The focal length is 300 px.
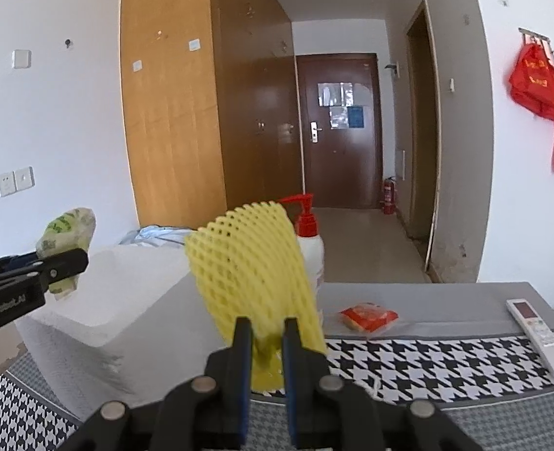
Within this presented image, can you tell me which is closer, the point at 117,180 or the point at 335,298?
the point at 335,298

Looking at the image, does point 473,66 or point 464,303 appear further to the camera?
point 473,66

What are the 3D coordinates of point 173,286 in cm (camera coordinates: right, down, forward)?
(-8.8, 5.1, 24.0)

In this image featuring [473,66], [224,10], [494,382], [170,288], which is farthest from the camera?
[224,10]

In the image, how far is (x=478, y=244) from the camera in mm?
1203

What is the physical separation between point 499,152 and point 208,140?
4.437 feet

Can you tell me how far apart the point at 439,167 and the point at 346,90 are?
206.2cm

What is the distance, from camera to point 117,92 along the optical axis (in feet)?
4.493

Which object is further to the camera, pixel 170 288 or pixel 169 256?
pixel 169 256

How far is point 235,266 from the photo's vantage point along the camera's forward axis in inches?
5.36

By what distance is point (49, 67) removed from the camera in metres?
0.900

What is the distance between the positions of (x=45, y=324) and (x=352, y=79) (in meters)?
3.860

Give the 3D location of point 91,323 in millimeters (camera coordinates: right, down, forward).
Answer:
(-140, 72, 185)

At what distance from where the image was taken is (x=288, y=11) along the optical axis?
287.5cm

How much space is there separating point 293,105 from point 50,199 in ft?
9.328

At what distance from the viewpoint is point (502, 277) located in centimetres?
114.1

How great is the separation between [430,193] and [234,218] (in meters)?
2.737

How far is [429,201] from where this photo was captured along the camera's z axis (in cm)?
250.0

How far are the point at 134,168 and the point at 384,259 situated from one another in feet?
6.404

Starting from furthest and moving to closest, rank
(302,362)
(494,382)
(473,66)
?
(473,66) > (494,382) > (302,362)

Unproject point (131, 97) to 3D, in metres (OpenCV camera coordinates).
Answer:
(-0.785, -0.718, 1.400)

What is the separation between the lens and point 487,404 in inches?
9.12

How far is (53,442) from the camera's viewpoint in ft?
0.654
